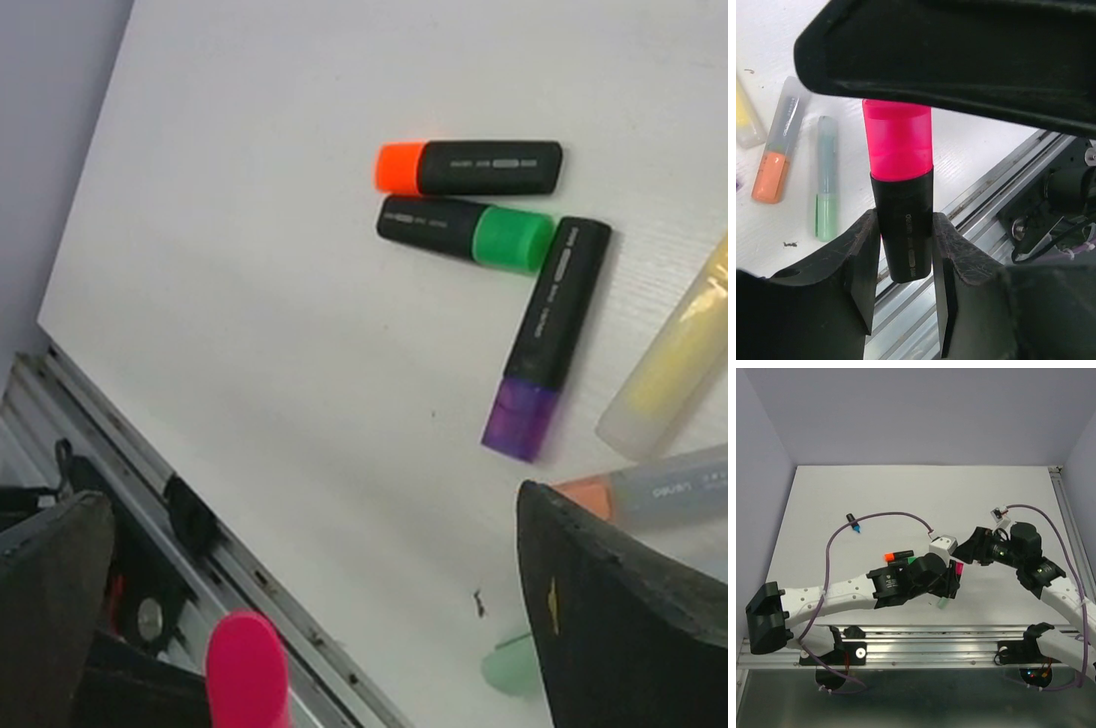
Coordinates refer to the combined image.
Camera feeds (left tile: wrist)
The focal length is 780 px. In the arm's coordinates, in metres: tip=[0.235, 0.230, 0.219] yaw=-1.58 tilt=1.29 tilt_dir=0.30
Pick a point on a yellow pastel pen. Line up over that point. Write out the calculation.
Yellow pastel pen: at (721, 310)
Spot straight below the gripper: (722, 556)
Error right in the picture ~ 0.018 m
Error up in the picture ~ 0.083 m
Picture right, in the arm's axes = (cos(yaw), sin(yaw)) = (cos(-1.58), sin(-1.58)) = (-0.009, -1.000)
Picture up, in the arm's axes = (-sin(yaw), cos(yaw)) = (1.000, -0.009)
Move = error right * picture right + error up * picture up = 0.018 * (-0.009, -1.000) + 0.083 * (1.000, -0.009) = (0.083, -0.019) m
Goal = tip + move = (0.235, 0.230) + (0.083, -0.019) = (0.318, 0.211) m
Distance to move = sqrt(0.083**2 + (-0.019)**2) = 0.085 m
Already lined up (within 0.02 m)? 0.085 >= 0.02, so no
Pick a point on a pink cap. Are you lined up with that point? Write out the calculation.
Pink cap: at (247, 701)
Spot straight below the gripper: (722, 556)
Error right in the picture ~ -0.022 m
Error up in the picture ~ -0.037 m
Picture right, in the arm's axes = (cos(yaw), sin(yaw)) = (cos(-1.58), sin(-1.58)) = (-0.009, -1.000)
Picture up, in the arm's axes = (-sin(yaw), cos(yaw)) = (1.000, -0.009)
Move = error right * picture right + error up * picture up = -0.022 * (-0.009, -1.000) + (-0.037) * (1.000, -0.009) = (-0.037, 0.022) m
Goal = tip + move = (0.235, 0.230) + (-0.037, 0.022) = (0.198, 0.252) m
Distance to move = sqrt((-0.037)**2 + 0.022**2) = 0.043 m
Lined up (within 0.02 m)? 0.043 >= 0.02, so no
